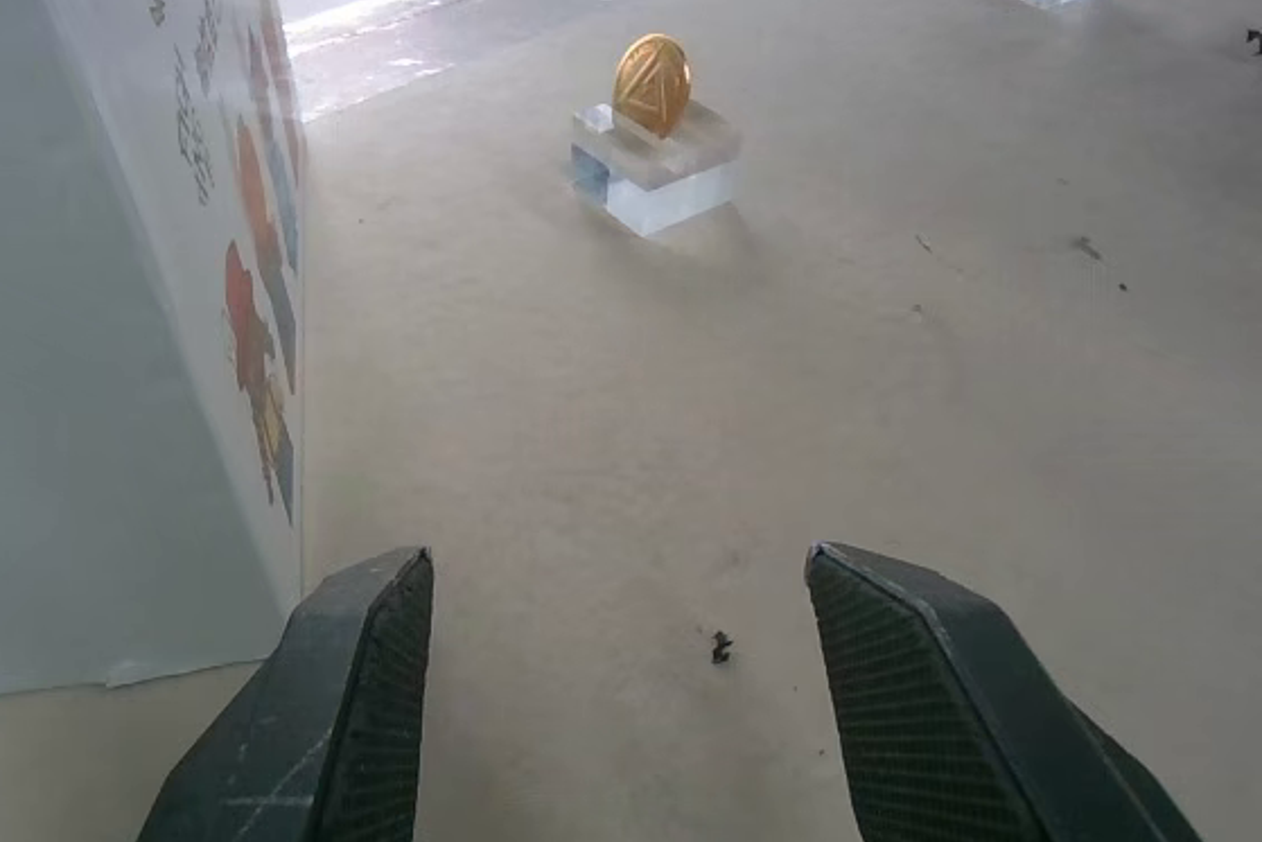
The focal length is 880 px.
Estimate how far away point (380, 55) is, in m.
0.288
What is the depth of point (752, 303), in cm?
19.6
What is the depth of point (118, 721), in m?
0.126
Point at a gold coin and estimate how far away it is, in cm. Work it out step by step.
Pixel: (653, 75)
Edge pixels: (632, 120), (678, 43)
Span in pixels = √((678 − 632)² + (120 − 43)²) = 90 px
Physical span ≈ 2.1 cm
Distance from the camera = focal length × physical span / span in pixels = 880 × 2.1 / 90 = 20.5 cm
